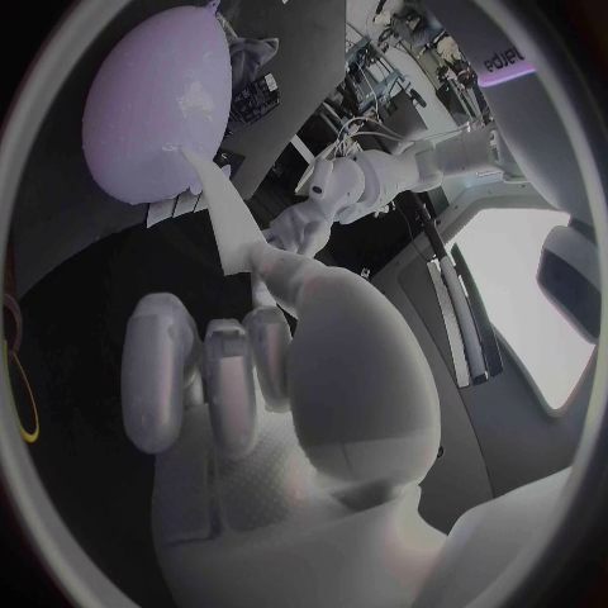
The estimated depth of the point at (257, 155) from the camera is 19.1 inches.
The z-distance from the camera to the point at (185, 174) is 4.9 inches.
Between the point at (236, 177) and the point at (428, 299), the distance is 85.6 inches.
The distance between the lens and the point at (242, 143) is 14.9 inches.
